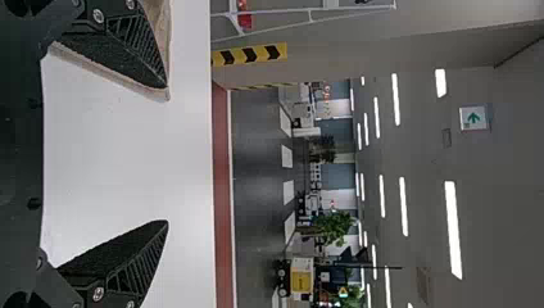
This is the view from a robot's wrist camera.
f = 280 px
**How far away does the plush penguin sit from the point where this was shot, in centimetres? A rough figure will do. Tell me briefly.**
I can't tell, because I don't see any plush penguin.

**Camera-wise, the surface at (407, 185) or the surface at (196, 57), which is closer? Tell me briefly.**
The surface at (196, 57), I think.

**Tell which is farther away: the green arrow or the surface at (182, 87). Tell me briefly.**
It's the green arrow.

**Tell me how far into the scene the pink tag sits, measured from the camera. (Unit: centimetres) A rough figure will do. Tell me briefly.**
The camera can't see the pink tag from here.

